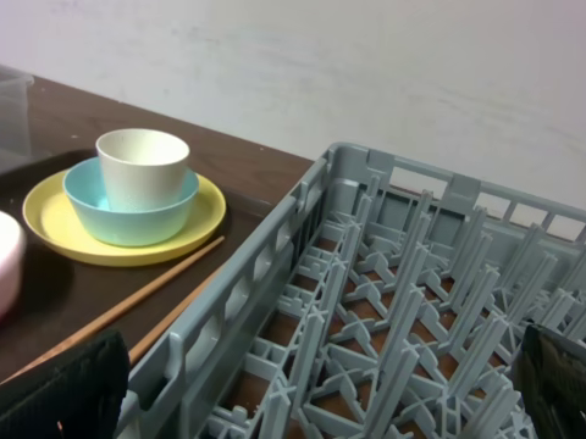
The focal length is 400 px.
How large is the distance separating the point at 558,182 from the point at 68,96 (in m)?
0.782

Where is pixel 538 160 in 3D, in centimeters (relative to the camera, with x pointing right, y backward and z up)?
(33.2, -51.3, 8.0)

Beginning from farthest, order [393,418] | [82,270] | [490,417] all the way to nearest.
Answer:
1. [82,270]
2. [393,418]
3. [490,417]

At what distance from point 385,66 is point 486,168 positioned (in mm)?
202

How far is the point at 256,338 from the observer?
29.2 cm

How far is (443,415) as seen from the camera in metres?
0.258

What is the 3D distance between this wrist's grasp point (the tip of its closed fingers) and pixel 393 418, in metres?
0.200

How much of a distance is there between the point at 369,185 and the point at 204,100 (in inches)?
13.87

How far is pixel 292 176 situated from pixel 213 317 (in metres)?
0.377

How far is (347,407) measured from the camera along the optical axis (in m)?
0.264

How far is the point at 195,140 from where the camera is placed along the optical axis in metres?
0.623

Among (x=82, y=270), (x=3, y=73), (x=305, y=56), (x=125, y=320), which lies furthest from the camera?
(x=305, y=56)

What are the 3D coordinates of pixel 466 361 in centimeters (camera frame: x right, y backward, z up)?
(12.0, -26.6, -9.8)

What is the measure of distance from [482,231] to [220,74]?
17.81 inches

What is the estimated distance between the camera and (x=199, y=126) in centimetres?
67.6

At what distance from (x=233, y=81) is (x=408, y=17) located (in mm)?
275

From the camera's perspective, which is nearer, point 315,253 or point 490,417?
point 490,417

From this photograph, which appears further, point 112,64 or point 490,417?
point 112,64

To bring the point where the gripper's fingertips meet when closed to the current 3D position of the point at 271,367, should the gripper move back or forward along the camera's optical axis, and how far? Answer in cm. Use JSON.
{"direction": "forward", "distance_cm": 18.2}

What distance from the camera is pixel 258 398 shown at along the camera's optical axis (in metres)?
0.268

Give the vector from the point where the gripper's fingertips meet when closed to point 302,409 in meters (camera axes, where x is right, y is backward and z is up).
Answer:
(0.001, -0.155, -0.085)

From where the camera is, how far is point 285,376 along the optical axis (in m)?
0.270

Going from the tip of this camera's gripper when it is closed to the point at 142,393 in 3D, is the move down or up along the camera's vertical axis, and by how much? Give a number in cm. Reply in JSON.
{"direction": "down", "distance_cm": 3.8}

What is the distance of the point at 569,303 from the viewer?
0.286 meters

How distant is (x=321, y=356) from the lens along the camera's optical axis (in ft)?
0.939

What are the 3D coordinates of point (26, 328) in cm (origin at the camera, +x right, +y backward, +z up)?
(-18.7, -28.7, -7.7)

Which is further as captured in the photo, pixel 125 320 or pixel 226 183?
pixel 226 183
